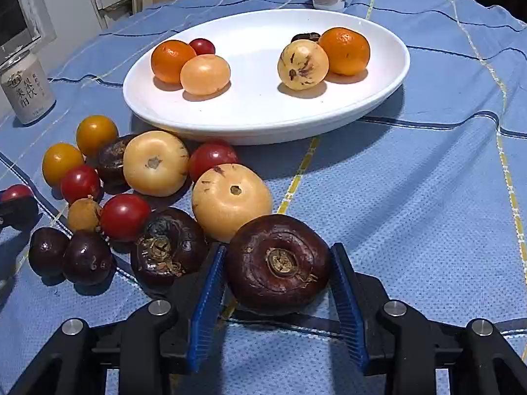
Question: Tell me how wide the dark round fruit near (x=277, y=262) is.
Answer: 4.0 cm

Question: Can you measure the dark purple fruit near (x=49, y=242) to the white plate near (x=256, y=111)?
Answer: 17.4 cm

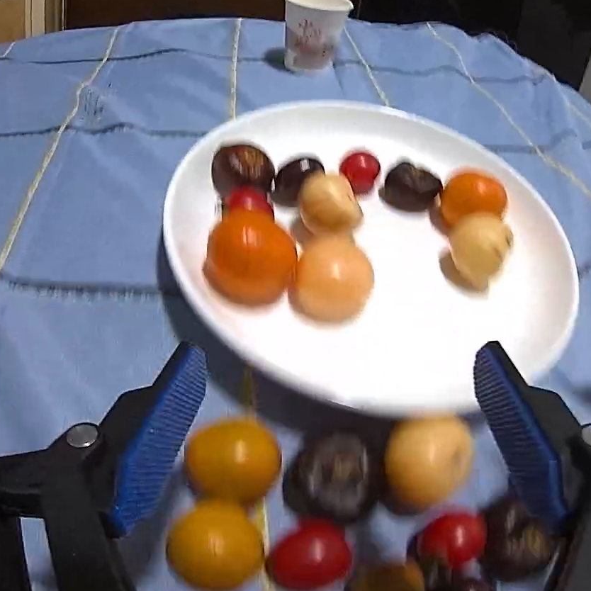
Question: Can you measure the dark round fruit near (x=409, y=188) to the red tomato near (x=311, y=558)?
Answer: 23.0 cm

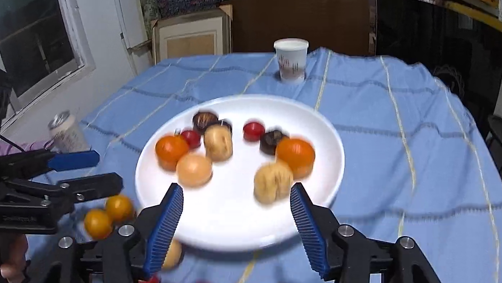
Question: Can you measure the shallow white oval plate near (x=223, y=218) to the silver drink can near (x=67, y=133)?
Answer: 31.5 cm

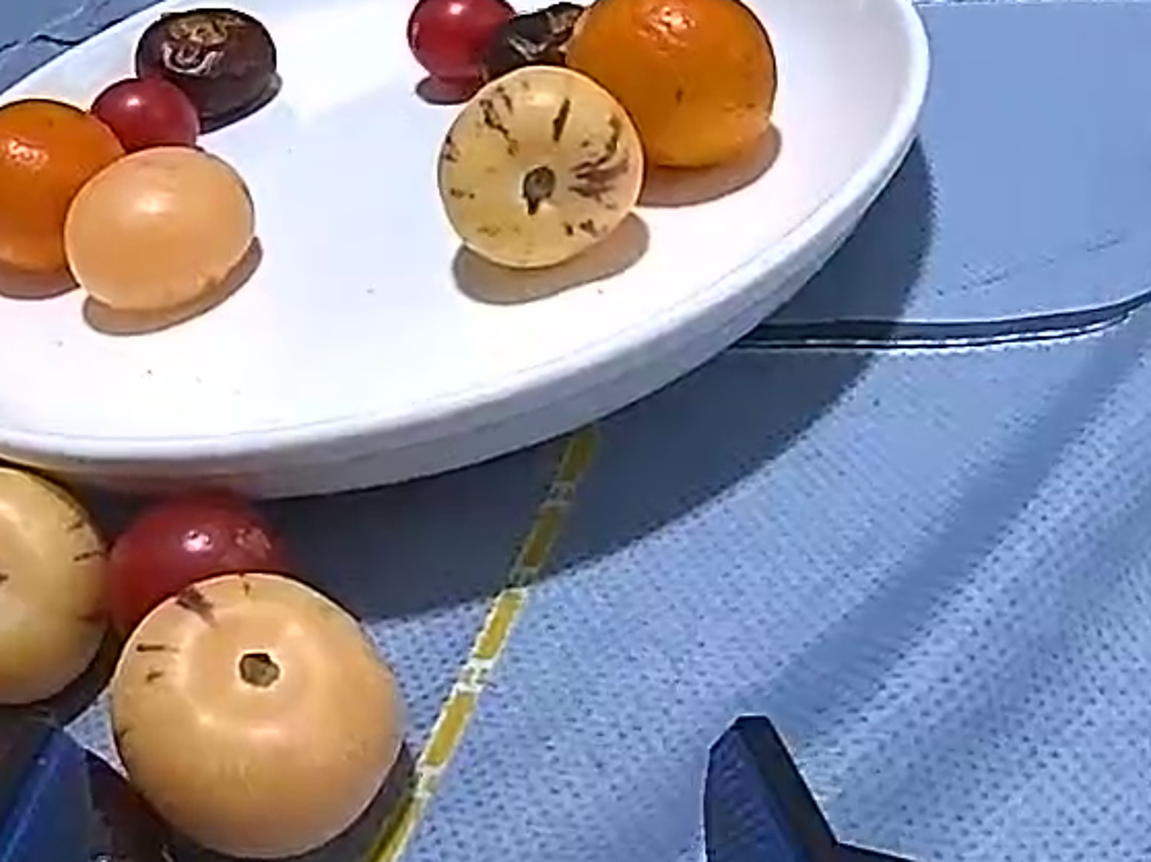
Question: Can you measure the white plate near (x=366, y=361) to the dark purple fruit near (x=215, y=54)?
Answer: 14.4 cm

